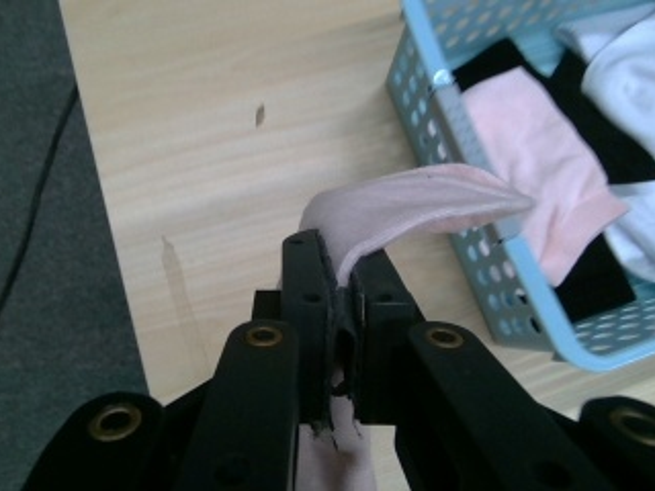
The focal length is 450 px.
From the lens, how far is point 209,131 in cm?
28.8

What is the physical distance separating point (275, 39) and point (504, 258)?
21.1 cm

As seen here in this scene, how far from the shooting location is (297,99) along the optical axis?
0.986ft

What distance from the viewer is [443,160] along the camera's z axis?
26.3cm

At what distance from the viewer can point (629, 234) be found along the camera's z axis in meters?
0.294

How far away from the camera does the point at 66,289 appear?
85.3 centimetres

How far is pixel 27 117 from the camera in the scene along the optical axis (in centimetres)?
92.1

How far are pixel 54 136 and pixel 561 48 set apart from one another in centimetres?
96.8

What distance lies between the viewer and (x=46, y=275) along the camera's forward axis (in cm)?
85.5

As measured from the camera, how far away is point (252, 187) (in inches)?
11.15

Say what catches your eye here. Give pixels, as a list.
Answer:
- pink sock (414,205)

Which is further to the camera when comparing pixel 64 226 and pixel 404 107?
pixel 64 226

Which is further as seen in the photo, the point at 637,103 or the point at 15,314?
the point at 15,314

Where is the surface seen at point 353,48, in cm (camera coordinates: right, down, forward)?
(1.7, -13.9, 31.4)

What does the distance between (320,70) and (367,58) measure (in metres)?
0.035

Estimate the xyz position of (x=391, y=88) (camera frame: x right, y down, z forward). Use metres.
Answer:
(0.042, -0.104, 0.298)

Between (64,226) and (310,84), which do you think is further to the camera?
(64,226)

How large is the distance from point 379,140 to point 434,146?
4.6 centimetres
